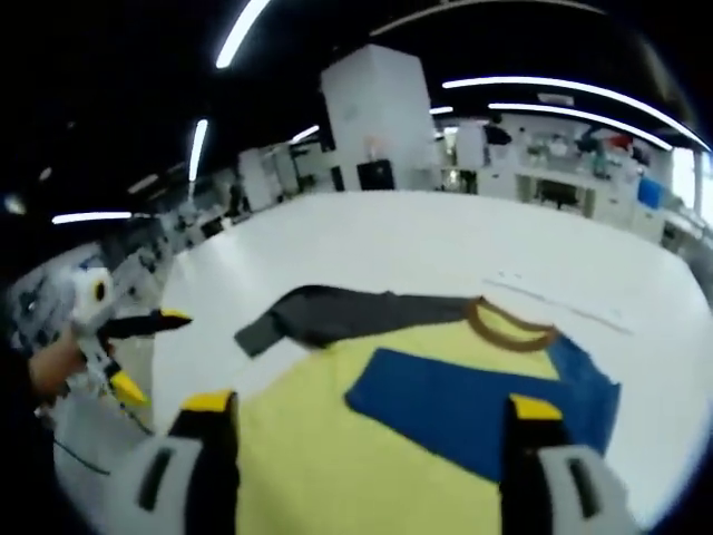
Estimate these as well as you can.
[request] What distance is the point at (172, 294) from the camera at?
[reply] 62.0 centimetres
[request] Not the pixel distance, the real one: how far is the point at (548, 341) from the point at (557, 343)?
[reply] 1.3 centimetres
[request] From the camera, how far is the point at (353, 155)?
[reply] 265.8 centimetres
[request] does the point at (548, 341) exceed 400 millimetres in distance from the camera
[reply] nope
